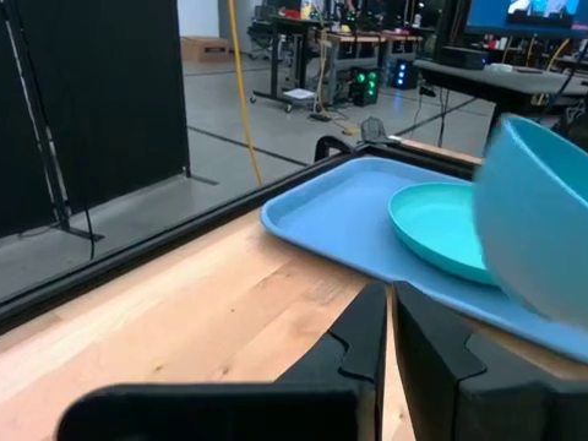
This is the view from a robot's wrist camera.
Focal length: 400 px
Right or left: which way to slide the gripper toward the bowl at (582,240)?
right
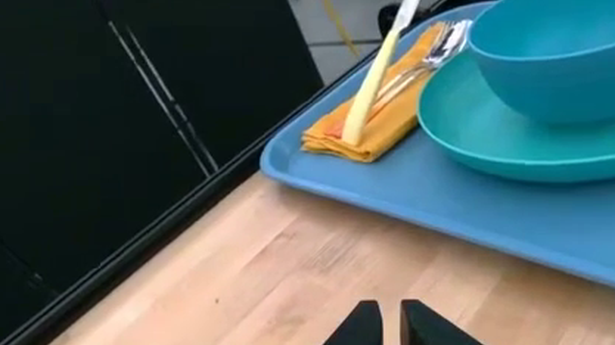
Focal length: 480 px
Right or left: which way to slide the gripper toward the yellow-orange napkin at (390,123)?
right
